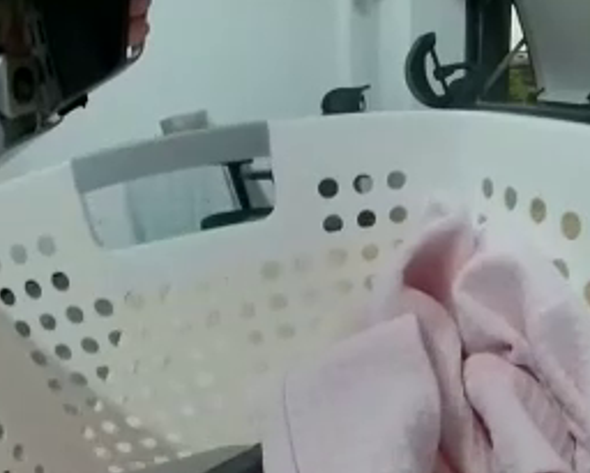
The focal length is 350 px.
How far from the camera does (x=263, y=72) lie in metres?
2.348

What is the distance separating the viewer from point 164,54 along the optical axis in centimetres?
230.8

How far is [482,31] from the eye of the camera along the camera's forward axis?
1275 mm

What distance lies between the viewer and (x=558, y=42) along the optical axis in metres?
1.045

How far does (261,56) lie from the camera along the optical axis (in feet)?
7.586

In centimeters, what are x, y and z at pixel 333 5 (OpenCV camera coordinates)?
(15.2, -152.8, 217.9)

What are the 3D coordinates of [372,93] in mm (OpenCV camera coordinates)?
(426, -884, 2071)

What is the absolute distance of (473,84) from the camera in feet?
2.079

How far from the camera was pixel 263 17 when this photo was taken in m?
2.223

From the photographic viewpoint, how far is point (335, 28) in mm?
2228

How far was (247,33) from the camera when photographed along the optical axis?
2.261m
